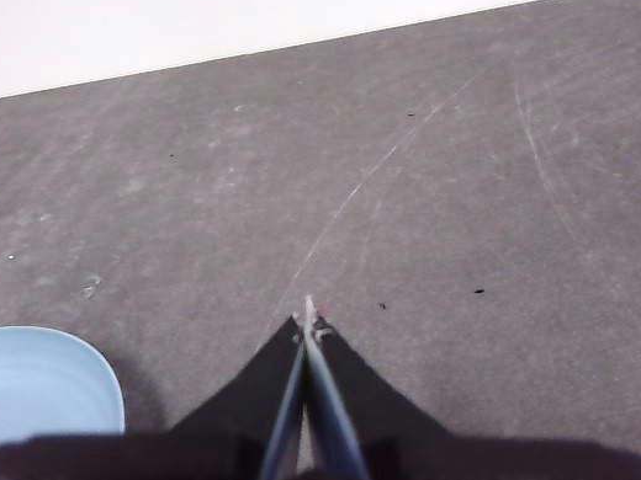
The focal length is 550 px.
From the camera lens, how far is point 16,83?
2.493ft

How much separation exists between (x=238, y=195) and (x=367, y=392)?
1.159 ft

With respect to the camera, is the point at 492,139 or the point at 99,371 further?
the point at 492,139

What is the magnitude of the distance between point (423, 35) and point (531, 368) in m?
0.529

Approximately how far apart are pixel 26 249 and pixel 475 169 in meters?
0.340

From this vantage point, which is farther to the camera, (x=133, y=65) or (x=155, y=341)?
(x=133, y=65)

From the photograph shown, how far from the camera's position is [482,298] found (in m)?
0.302

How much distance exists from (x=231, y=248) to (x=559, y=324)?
0.206 m

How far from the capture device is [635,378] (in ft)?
0.819

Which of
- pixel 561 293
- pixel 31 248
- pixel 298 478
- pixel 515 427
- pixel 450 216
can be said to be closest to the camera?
pixel 298 478

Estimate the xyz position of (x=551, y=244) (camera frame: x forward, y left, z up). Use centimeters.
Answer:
(32.8, -13.4, -0.2)

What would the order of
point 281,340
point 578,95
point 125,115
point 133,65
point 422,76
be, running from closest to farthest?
point 281,340
point 578,95
point 422,76
point 125,115
point 133,65

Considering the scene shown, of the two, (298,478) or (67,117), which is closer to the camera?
(298,478)

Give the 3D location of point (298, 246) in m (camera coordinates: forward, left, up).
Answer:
(0.364, 0.014, -0.004)

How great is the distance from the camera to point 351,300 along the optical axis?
1.039ft

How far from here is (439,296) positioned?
1.012 ft

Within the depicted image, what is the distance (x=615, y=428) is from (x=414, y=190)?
0.207 meters

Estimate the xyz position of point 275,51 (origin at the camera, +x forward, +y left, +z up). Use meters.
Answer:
(0.732, 0.060, 0.253)

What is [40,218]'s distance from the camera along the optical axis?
452 millimetres

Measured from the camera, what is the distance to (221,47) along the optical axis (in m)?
0.743

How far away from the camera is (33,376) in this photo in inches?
11.68

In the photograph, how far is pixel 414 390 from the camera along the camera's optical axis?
262mm

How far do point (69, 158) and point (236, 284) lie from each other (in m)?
0.301
